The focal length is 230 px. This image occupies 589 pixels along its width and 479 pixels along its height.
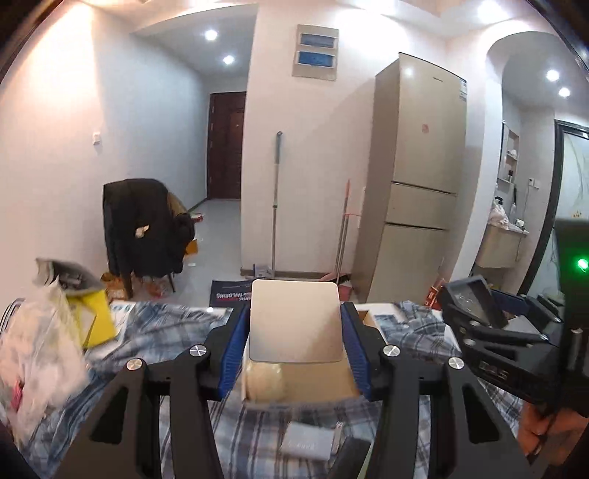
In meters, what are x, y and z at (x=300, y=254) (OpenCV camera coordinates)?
(0.050, 0.043, 1.874)

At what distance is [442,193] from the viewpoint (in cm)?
117.4

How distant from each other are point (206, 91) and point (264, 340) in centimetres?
460.4

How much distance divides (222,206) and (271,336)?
4.05 m

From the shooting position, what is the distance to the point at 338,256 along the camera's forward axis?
162.5cm

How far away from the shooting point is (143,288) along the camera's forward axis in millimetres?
1585

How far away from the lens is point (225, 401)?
0.28 m

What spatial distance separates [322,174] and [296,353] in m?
1.64

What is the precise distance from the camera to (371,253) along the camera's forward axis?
149.6cm

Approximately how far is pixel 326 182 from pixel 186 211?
3.346ft

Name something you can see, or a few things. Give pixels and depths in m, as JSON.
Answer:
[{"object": "cream plate", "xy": [295, 324], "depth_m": 0.106}]

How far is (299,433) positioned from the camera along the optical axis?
22.4cm

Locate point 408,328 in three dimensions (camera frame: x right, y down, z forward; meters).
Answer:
(0.244, 0.172, 0.421)

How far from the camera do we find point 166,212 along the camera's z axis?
4.130 feet

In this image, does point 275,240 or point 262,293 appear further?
point 275,240

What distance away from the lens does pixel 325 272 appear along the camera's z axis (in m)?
1.95

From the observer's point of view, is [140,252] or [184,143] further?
[184,143]

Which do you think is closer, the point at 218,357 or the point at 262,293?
the point at 218,357
